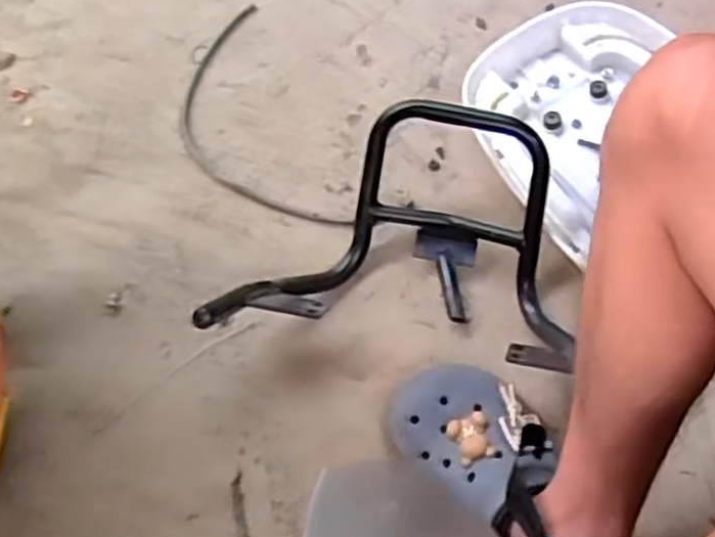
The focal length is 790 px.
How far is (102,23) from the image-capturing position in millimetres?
956

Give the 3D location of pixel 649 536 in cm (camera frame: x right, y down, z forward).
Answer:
(24.9, 22.7, 67.8)

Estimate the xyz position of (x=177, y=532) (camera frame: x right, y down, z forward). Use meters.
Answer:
(-0.133, 0.204, 0.729)

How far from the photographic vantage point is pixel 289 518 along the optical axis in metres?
0.721

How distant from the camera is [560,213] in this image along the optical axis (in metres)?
0.747

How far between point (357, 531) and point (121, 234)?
0.537 m

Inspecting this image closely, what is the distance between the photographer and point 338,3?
3.018ft

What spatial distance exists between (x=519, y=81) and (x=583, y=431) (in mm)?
452

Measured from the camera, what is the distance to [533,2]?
90.3 centimetres

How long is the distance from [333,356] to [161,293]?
17.6 cm

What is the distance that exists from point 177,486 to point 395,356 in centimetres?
20.1

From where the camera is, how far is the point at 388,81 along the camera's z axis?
883 millimetres

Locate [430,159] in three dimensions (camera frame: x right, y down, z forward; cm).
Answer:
(7.7, -11.5, 82.8)

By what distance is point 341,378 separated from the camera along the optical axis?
75.3 cm

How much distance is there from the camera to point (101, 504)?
0.745 m

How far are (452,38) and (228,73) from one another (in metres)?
0.251

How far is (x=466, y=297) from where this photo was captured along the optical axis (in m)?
0.765
